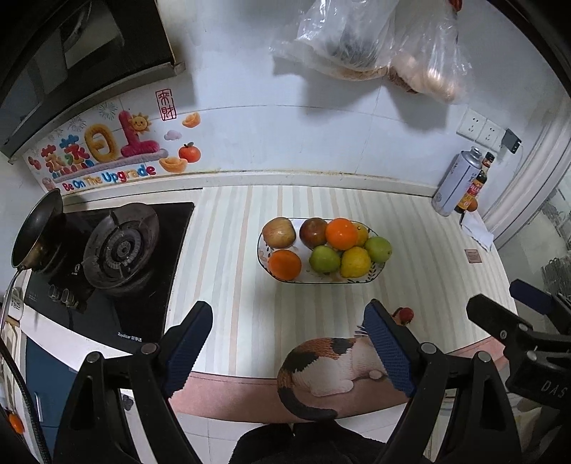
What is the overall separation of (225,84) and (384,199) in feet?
1.712

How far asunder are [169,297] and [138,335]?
0.377ft

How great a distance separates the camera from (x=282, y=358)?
359 millimetres

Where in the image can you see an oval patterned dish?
(371, 276)

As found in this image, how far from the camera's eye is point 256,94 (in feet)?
1.259

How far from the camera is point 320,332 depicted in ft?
1.277

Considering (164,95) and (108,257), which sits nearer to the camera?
(164,95)

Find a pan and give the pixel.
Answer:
(36,228)

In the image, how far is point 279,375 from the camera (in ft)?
1.117

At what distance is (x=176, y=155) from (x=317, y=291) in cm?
49.3

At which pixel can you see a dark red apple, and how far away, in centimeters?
[313,232], 44.0 centimeters

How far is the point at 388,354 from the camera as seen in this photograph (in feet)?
0.271

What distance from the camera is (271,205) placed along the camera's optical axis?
55.8 centimetres

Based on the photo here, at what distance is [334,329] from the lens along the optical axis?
39.2 cm

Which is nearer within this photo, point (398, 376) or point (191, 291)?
point (398, 376)

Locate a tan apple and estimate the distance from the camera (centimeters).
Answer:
[278,233], 43.2 centimeters

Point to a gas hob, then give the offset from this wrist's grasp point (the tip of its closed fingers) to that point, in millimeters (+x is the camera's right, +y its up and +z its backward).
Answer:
(118, 250), offset (-431, 15, -308)

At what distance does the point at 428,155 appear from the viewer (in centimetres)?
49.6

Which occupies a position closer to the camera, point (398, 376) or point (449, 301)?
point (398, 376)

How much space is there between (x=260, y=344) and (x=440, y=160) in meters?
0.680

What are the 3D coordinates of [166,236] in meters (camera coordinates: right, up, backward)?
(-0.302, 0.016, -0.488)

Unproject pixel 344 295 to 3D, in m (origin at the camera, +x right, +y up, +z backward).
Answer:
(0.120, -0.110, -0.432)
